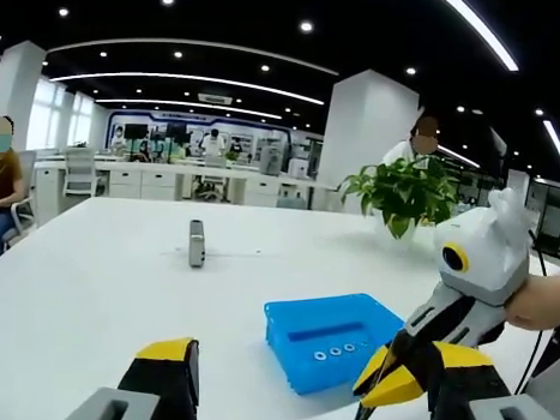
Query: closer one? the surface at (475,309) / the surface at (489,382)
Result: the surface at (489,382)
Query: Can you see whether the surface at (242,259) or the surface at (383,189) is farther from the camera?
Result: the surface at (383,189)
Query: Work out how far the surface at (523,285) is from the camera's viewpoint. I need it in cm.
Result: 12.2 centimeters
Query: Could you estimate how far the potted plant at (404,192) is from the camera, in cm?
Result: 63.8 centimeters
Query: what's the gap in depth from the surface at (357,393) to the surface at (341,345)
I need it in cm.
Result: 14.4 centimeters
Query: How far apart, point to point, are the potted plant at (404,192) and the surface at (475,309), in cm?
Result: 54.9 centimeters
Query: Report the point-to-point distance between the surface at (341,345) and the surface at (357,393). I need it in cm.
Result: 15.0 centimeters
